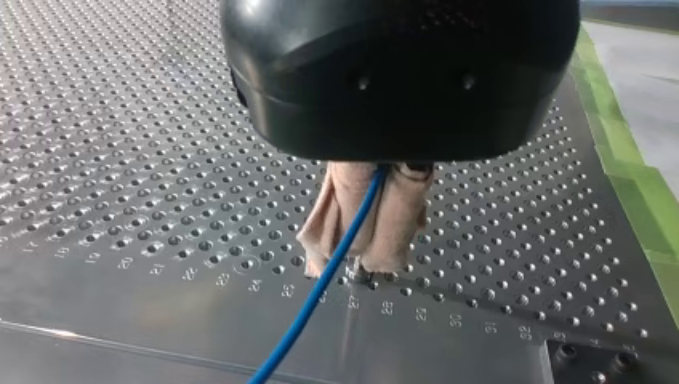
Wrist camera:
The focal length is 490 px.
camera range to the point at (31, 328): 0.255 m
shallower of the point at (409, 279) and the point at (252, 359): The point at (252, 359)
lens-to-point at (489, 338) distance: 0.275 m
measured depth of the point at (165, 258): 0.300 m
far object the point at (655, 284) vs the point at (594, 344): The point at (655, 284)
